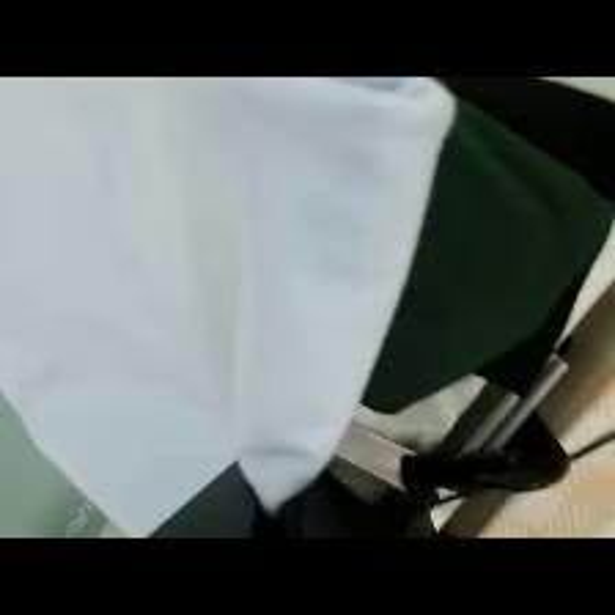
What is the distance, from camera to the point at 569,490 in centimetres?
47.9
